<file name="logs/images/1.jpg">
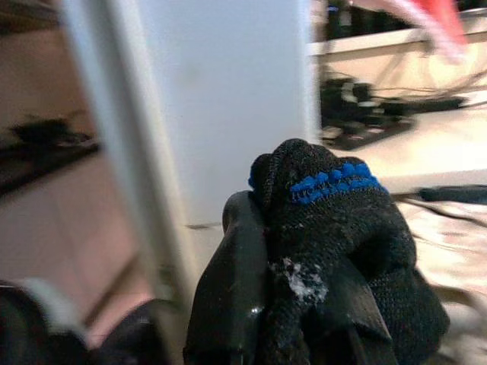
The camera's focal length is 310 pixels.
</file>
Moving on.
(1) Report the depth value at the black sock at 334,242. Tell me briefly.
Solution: Looks like 6.3 centimetres.
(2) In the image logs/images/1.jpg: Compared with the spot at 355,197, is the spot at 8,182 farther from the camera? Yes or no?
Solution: Yes.
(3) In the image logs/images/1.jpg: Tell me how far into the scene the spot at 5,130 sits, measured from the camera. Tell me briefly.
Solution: Close to 85.9 centimetres.
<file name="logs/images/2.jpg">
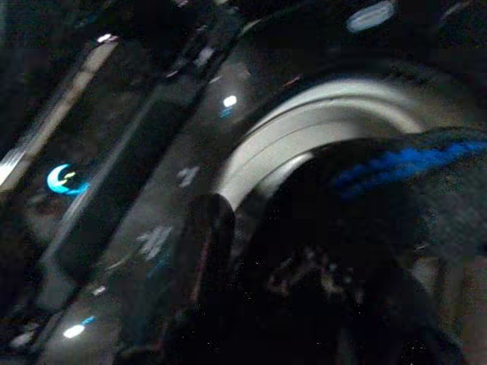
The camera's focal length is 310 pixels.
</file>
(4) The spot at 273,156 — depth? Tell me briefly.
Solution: It's roughly 48.8 centimetres from the lens.
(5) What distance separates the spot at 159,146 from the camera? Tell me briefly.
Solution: 39.5 centimetres from the camera.
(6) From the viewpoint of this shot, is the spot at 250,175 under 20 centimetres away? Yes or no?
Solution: No.
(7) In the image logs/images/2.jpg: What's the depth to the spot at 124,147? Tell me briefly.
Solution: Around 37.6 centimetres.
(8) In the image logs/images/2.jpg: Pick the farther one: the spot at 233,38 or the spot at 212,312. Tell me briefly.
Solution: It's the spot at 233,38.
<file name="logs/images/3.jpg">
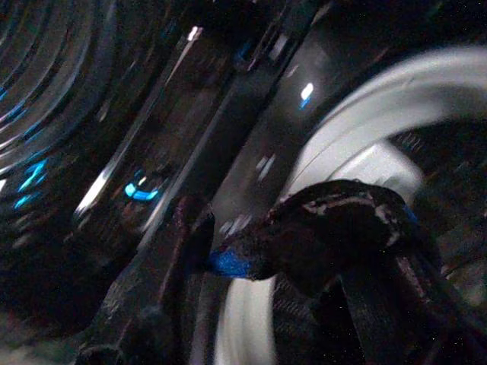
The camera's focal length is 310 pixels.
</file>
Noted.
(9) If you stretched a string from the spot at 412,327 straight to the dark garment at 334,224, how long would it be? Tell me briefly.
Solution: ~2.4 centimetres
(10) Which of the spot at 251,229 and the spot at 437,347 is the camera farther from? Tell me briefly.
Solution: I'd go with the spot at 251,229.
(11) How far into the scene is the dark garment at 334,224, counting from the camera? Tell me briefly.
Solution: Roughly 6.3 centimetres.
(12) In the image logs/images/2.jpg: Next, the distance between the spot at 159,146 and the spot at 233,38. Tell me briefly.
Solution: 17.0 centimetres
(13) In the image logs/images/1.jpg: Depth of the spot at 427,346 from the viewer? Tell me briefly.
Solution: 7.6 centimetres, roughly.
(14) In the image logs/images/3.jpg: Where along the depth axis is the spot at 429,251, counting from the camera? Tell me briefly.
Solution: Around 6.5 centimetres.
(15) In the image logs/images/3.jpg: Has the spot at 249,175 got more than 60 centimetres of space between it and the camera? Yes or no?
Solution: No.
